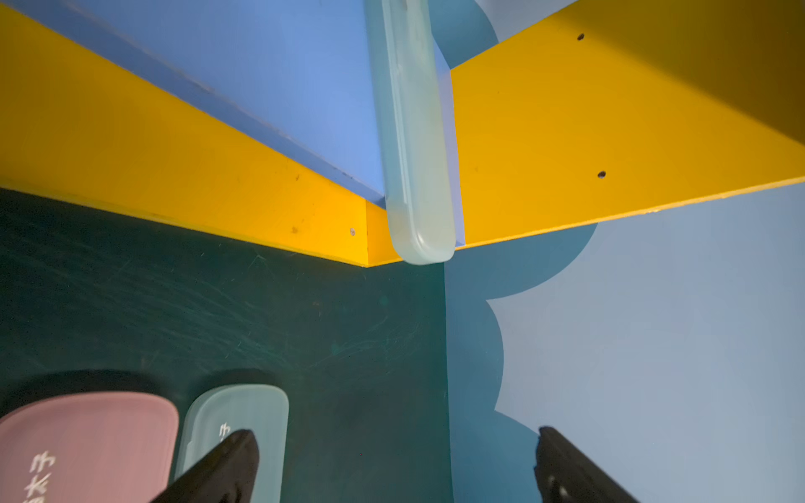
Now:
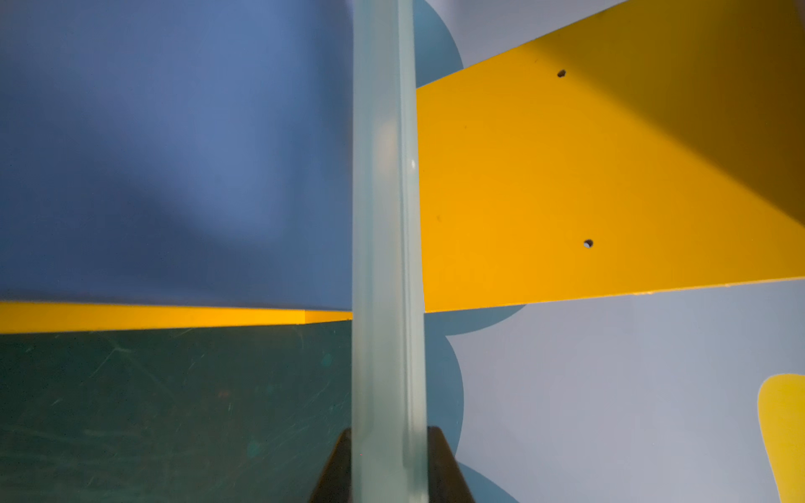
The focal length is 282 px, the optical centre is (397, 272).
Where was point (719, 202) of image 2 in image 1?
[715, 126]
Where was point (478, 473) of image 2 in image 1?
[518, 422]
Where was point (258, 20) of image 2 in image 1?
[361, 26]
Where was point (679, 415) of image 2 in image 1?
[725, 366]
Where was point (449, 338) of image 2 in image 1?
[490, 302]
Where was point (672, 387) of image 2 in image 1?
[718, 340]
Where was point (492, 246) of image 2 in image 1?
[521, 187]
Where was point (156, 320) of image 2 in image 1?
[279, 240]
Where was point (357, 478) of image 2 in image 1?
moved
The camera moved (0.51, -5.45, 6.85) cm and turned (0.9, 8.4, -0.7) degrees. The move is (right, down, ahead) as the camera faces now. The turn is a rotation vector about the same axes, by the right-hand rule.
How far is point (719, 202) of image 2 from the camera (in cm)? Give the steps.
Same point in image 1: (715, 126)
Lens distortion: small
Without the rotation = (715, 126) rotated by (-0.9, -8.4, 0.7) degrees = (634, 154)
Parallax in x = 634 - 719 = -85 px
Pixels from centre = 634 - 397 = 237 px
Depth = (focal length * move right - pixels from centre * move ahead) / parallax = (282 * 0.51 - 237 * 6.85) / (-85) = (143.82 - 1623.45) / (-85) = -1479.63 / (-85) = 17.4 cm
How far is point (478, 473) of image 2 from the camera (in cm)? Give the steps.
Same point in image 1: (518, 422)
Lens distortion: small, but non-square pixels can throw off triangulation
Depth ≈ 51.4 cm
